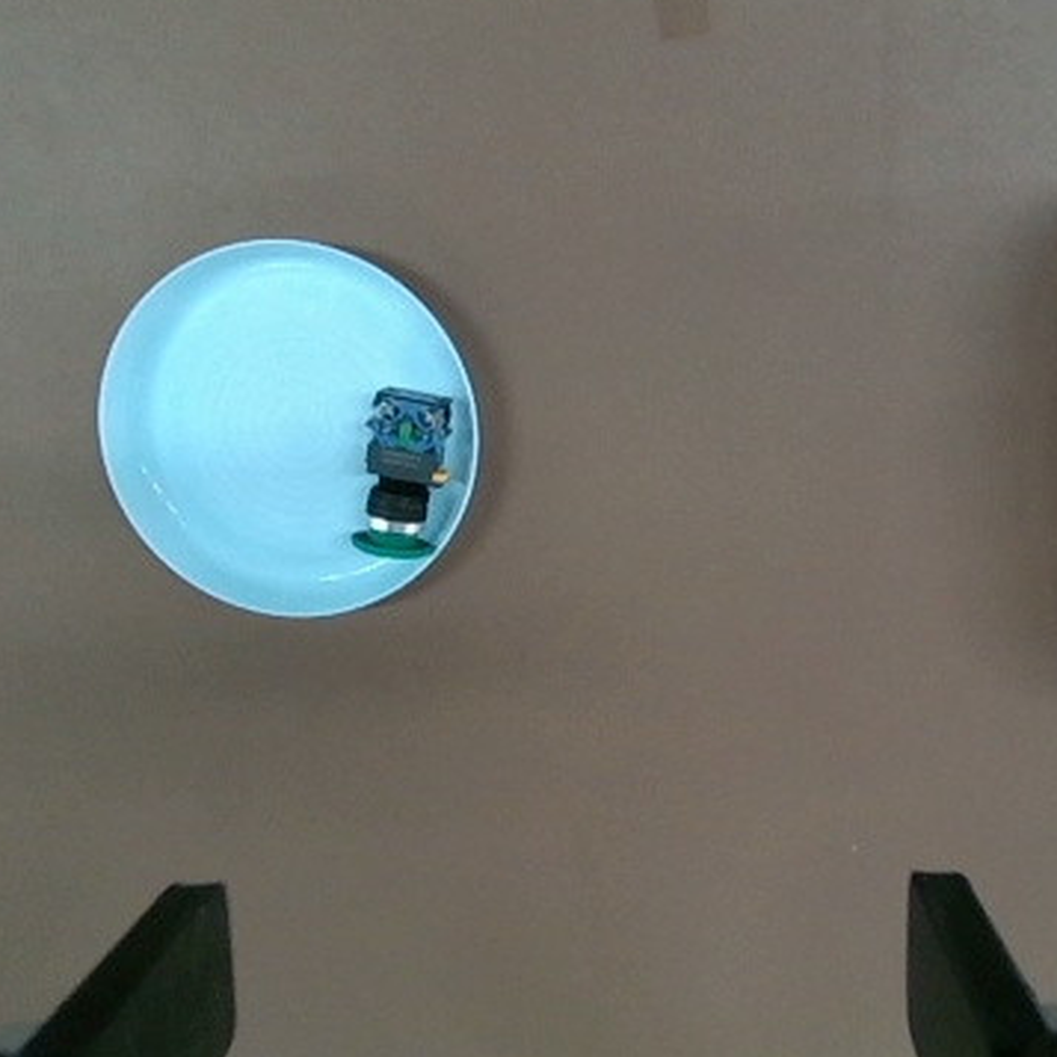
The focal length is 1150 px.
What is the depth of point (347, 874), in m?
0.61
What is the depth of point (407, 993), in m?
0.63
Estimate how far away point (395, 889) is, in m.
0.62
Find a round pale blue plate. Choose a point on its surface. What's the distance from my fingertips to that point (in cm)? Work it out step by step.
Where the fingertips would meet: at (577, 900), depth ≈ 16.4 cm
Round pale blue plate: at (247, 365), depth ≈ 56.0 cm
Ahead = object depth - fingertip depth = 56.0 - 16.4 = 39.6 cm
Right of the fingertips ≈ -18.6 cm
Down from the fingertips ≈ -11.1 cm
Straight-line distance = sqrt(ahead^2 + right^2 + down^2) = sqrt(39.6^2 + (-18.6)^2 + (-11.1)^2) = 45.1 cm
